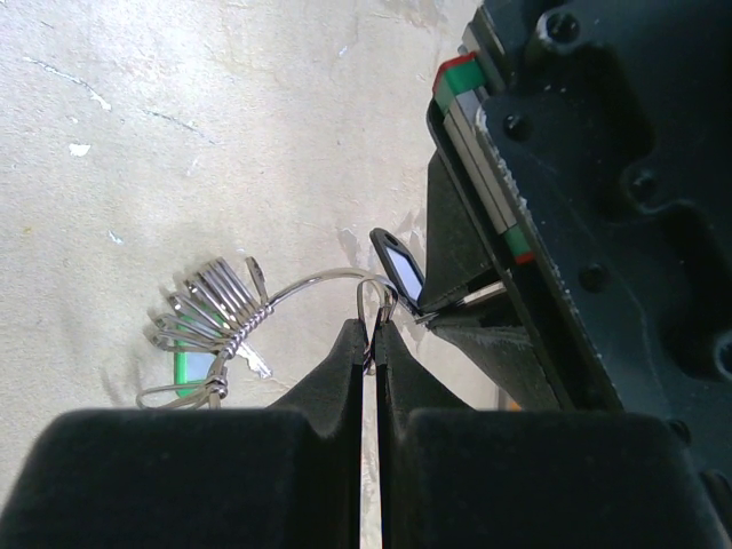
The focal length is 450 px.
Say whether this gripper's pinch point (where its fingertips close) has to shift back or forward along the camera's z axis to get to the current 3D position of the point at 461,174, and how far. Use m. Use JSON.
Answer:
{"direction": "back", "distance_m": 0.082}

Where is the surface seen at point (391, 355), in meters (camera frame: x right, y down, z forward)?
(0.004, 0.018, 0.108)

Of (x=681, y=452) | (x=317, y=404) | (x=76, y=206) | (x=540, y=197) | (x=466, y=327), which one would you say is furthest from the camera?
(x=76, y=206)

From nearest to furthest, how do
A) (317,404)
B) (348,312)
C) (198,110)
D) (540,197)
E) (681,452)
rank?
(681,452)
(540,197)
(317,404)
(198,110)
(348,312)

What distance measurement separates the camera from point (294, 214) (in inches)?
9.94

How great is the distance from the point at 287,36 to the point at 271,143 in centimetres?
5.8

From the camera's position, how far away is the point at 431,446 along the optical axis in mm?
33

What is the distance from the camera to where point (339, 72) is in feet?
0.870

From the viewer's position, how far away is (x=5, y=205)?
0.162m

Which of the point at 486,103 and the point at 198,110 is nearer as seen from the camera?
the point at 486,103

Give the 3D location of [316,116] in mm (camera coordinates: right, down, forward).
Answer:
(-33, -94, 256)

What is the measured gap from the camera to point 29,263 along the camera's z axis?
169mm

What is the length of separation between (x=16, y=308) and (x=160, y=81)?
0.360ft

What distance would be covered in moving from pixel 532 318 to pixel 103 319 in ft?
0.610

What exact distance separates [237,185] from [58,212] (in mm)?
78

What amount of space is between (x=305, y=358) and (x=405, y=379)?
0.183 meters

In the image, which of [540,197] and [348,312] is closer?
[540,197]

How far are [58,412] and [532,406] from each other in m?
0.189

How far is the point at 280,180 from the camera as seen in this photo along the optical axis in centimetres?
24.4

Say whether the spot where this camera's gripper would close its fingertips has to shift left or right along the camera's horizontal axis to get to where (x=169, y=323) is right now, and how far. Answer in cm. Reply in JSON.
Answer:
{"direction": "left", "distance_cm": 9.4}

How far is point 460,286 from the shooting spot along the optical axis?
0.301ft

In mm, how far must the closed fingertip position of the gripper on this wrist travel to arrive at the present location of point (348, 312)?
140

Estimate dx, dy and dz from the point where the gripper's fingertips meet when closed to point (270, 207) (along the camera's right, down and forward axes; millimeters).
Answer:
(-54, -55, 91)

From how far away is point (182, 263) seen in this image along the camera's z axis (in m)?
0.210

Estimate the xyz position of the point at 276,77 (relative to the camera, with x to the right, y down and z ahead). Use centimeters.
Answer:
(-5.1, -10.7, 23.6)

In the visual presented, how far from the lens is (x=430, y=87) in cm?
32.6

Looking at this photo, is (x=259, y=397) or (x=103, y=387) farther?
(x=259, y=397)
